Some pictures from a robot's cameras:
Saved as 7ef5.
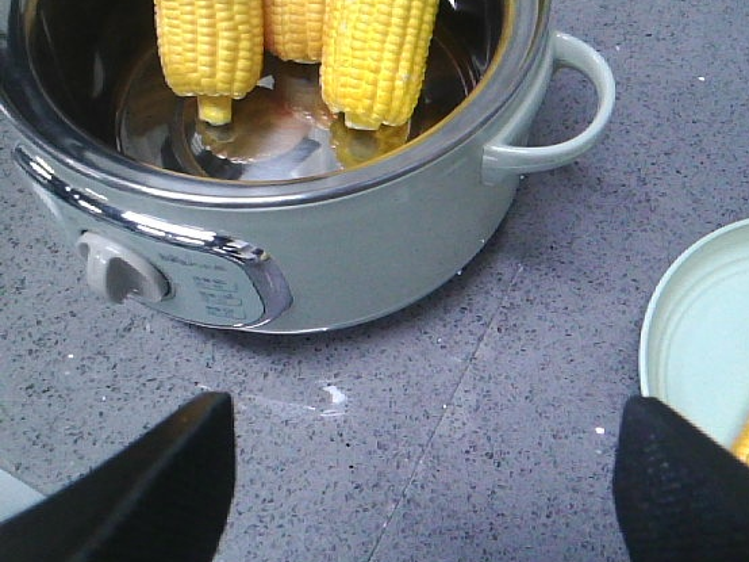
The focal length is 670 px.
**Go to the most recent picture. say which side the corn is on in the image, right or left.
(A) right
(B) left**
(B) left

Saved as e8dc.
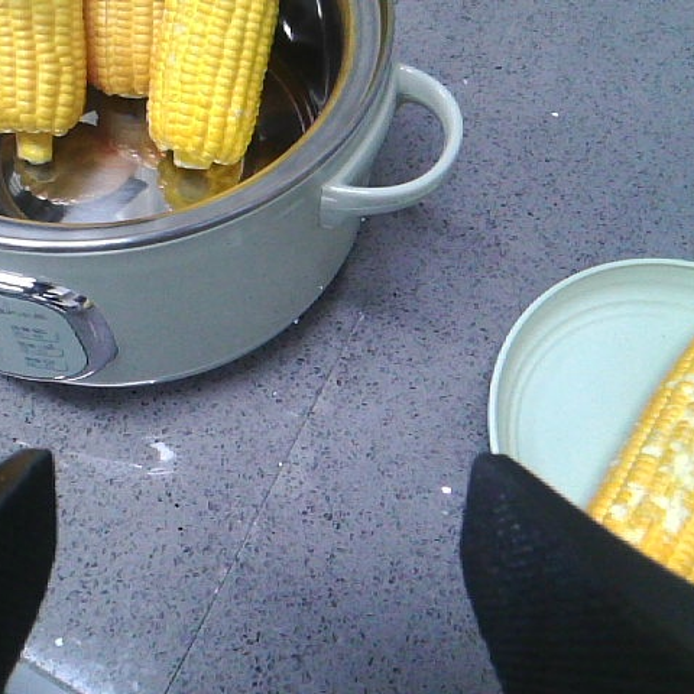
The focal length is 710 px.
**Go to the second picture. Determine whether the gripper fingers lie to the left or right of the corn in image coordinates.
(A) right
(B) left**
(A) right

